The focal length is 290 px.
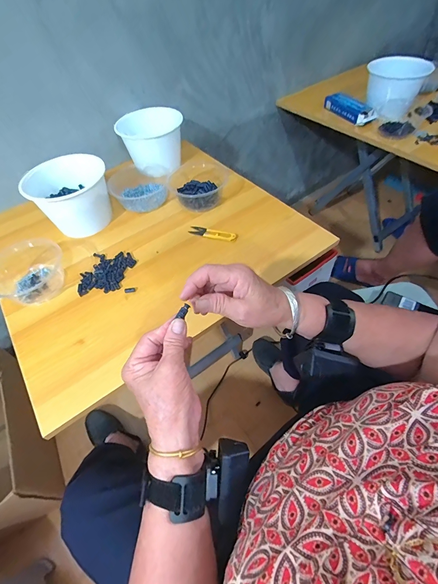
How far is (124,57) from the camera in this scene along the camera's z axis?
63.8 centimetres

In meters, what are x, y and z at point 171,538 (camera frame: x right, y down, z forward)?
(-0.039, 0.199, 0.237)

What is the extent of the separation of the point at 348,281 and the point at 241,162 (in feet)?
1.834

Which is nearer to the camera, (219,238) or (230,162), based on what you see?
(219,238)

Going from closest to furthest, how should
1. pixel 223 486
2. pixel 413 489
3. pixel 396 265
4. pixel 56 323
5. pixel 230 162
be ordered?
pixel 413 489 < pixel 223 486 < pixel 56 323 < pixel 396 265 < pixel 230 162

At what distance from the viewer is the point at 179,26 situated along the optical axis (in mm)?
635

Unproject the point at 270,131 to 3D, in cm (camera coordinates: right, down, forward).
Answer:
(17.2, -53.9, 98.5)

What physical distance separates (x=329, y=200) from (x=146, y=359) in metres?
1.209

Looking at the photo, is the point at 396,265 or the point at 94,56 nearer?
the point at 94,56

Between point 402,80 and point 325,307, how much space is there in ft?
2.064

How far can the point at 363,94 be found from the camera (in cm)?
76.2

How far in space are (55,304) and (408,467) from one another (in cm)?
53.6

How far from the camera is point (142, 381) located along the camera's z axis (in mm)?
266

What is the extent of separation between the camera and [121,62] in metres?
0.642

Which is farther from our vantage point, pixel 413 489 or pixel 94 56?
pixel 94 56

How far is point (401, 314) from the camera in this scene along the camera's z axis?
332 millimetres

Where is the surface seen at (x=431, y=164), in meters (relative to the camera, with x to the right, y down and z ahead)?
(0.460, -0.276, 0.634)

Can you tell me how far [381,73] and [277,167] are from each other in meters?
0.499

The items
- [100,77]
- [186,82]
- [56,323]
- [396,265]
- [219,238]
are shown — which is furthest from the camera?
[396,265]

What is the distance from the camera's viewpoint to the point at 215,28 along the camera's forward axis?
0.682m

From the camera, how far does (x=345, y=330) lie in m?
0.317

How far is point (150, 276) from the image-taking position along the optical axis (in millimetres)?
540

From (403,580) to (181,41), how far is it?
2.930 feet
